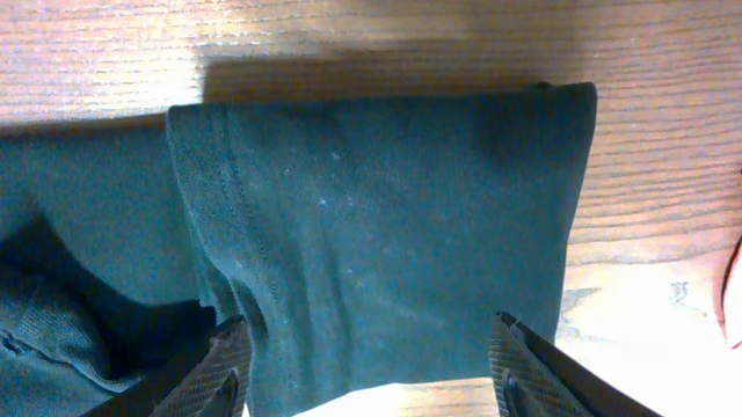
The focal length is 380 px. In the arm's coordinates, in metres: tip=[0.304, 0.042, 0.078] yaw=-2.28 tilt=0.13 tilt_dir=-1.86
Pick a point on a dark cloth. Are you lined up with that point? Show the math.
Dark cloth: pixel (375, 224)
Spot straight below the gripper: (351, 240)
Offset right in the picture ≈ 0.009 m
Offset up in the picture ≈ 0.008 m
Picture right, in the arm's axes = (cos(yaw), sin(yaw)) = (cos(-2.28), sin(-2.28)) = (-0.651, -0.759)
Picture up, in the arm's axes = (-sin(yaw), cos(yaw)) = (0.759, -0.651)
Move = offset right × picture right + offset up × picture up = 0.009 × (-0.651, -0.759) + 0.008 × (0.759, -0.651) = (0.000, -0.012) m
Goal = tip + move = (0.304, 0.042) + (0.000, -0.012) = (0.304, 0.030) m
Distance to move = √(0.000² + (-0.012)²) = 0.012 m
Lined up (within 0.02 m)? 0.012 < 0.02, so yes
